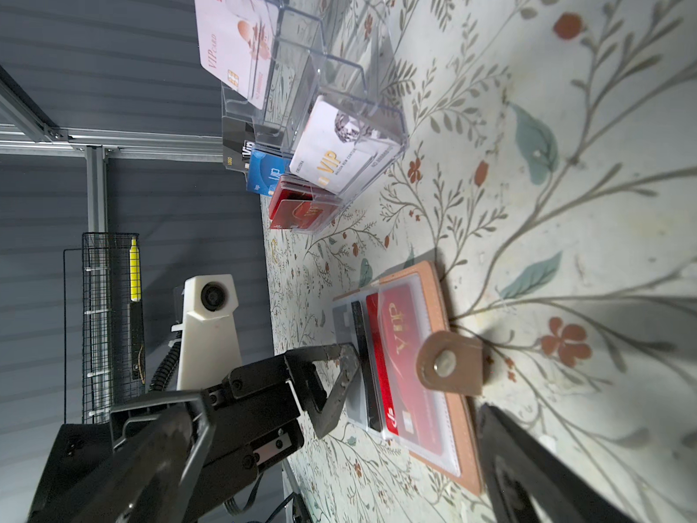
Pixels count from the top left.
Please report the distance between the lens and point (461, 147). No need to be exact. Somewhere near 14 cm.
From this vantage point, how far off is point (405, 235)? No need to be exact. About 19 cm.
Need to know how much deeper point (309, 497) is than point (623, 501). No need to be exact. Roughly 39 cm farther from the camera.
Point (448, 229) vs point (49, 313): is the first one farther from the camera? Nope.
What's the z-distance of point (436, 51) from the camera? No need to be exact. Estimated at 15 cm.
